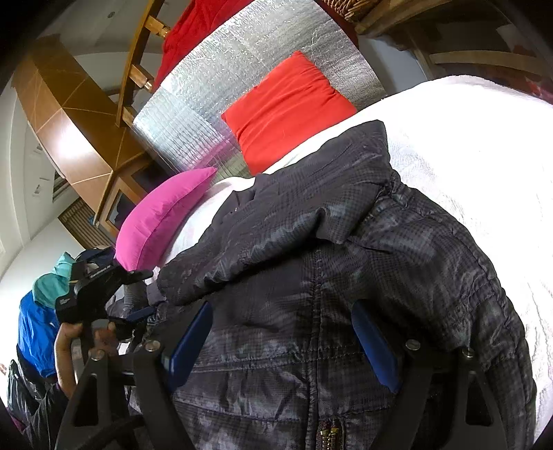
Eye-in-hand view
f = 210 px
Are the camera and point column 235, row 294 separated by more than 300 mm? nope
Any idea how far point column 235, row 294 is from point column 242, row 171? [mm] Roughly 818 mm in a straight line.
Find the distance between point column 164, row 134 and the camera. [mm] 792 mm.
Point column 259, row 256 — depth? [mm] Maybe 176 mm.
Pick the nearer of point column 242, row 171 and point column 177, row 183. Point column 177, row 183 is nearer.
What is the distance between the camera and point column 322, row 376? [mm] 91 mm from the camera.
